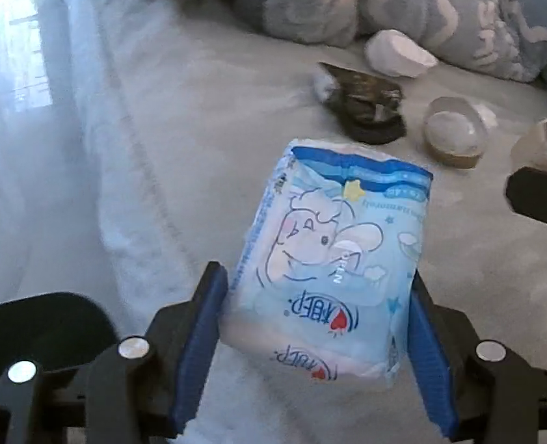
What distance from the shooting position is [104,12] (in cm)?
35.4

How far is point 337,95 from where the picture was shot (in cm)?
26.2

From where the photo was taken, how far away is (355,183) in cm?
12.5

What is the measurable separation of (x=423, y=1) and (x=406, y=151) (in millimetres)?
181

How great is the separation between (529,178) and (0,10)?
5.165ft

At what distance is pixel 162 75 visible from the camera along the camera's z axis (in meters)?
0.274

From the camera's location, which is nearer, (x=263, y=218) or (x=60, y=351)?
(x=263, y=218)

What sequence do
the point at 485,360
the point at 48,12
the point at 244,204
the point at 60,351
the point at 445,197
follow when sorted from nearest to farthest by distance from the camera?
the point at 485,360
the point at 244,204
the point at 445,197
the point at 60,351
the point at 48,12

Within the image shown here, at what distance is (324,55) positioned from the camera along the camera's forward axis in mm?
338

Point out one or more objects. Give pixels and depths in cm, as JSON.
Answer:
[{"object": "blue-and-white tissue packet", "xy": [326, 254], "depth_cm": 11.5}, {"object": "grey bed", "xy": [196, 104], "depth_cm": 25.4}]

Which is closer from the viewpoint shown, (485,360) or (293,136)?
(485,360)

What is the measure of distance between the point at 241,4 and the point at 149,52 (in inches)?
3.79

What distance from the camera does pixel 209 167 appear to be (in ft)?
0.748

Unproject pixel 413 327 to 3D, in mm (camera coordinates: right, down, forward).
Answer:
(38, 30, 103)

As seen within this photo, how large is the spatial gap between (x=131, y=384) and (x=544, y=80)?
0.617 metres

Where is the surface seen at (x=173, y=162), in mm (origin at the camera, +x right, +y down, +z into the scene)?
(-61, -35, 235)

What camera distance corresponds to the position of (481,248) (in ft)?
0.718

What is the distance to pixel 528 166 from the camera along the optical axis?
5.31 inches
